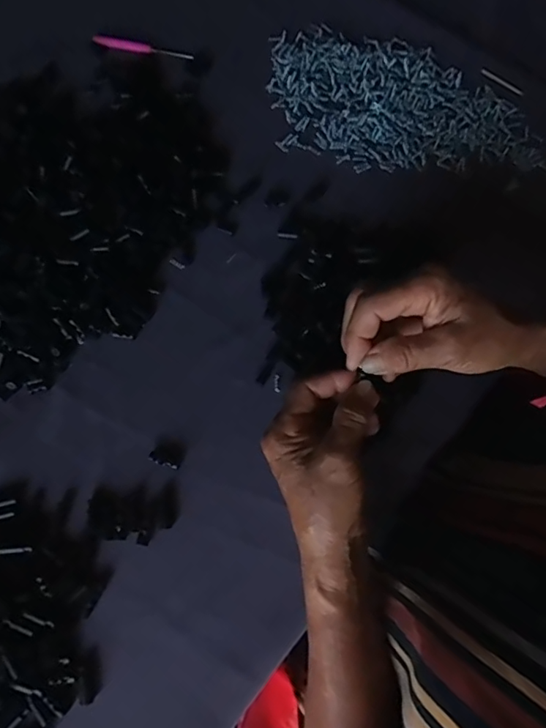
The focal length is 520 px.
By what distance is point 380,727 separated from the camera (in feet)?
0.99

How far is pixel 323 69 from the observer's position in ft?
1.65

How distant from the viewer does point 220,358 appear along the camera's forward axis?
42.5 cm

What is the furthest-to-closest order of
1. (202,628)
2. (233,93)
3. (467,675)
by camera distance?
1. (233,93)
2. (202,628)
3. (467,675)

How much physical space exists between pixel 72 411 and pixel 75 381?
0.02 meters

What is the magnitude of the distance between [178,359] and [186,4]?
1.250 ft

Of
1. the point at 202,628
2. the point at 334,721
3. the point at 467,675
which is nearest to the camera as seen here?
the point at 467,675

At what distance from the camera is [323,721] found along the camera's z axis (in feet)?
0.99

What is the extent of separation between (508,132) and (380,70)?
134 millimetres

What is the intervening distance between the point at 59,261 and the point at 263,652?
0.33 m

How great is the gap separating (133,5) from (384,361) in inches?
18.90

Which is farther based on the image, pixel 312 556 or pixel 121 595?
pixel 121 595

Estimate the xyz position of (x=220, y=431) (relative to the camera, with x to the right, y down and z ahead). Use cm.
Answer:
(-4.1, 5.2, 40.4)

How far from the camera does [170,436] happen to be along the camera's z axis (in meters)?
0.40

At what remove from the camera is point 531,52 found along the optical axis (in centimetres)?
50.6

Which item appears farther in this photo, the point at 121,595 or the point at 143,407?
the point at 143,407

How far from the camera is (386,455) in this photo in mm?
396

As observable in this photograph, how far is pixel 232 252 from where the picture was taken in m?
0.45

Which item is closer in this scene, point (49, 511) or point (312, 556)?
point (312, 556)

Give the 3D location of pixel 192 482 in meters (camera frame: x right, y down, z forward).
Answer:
(-0.061, 0.090, 0.393)

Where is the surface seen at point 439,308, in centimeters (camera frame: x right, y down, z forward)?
(10.0, -3.3, 31.1)

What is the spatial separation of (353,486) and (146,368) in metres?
0.21

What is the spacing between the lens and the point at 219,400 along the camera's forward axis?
16.27 inches
